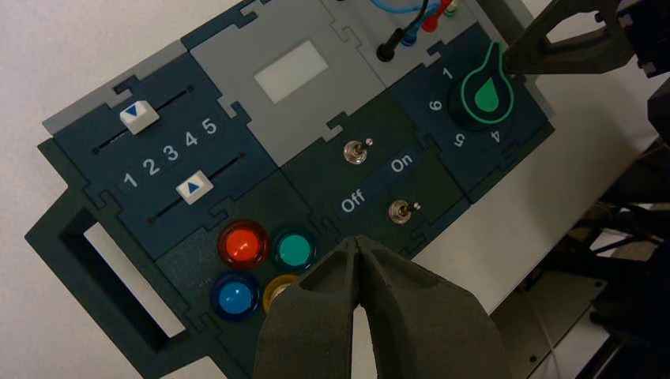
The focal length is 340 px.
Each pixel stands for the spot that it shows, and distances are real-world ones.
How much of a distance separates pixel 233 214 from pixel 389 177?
0.371 ft

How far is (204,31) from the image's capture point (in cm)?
23.3

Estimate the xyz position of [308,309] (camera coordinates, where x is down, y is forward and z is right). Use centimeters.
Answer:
(2.8, 8.0, -0.6)

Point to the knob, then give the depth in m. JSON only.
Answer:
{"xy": [485, 90], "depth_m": 0.247}

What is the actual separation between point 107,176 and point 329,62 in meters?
0.167

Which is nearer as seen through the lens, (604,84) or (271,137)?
(271,137)

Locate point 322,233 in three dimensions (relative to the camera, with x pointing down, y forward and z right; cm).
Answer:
(2.9, 23.9, -0.8)

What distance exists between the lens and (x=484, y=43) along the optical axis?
27.4 centimetres

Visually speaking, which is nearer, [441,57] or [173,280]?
[173,280]

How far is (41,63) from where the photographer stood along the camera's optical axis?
11.35 inches

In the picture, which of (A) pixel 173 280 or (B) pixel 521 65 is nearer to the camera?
(A) pixel 173 280

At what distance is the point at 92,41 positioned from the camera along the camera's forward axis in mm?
297

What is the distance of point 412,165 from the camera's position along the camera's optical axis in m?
0.255

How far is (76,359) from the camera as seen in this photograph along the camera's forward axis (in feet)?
0.923

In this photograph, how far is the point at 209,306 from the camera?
221 millimetres

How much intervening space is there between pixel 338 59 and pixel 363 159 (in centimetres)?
7.6

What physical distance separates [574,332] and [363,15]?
1.519 ft

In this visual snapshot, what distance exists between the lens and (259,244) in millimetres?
223
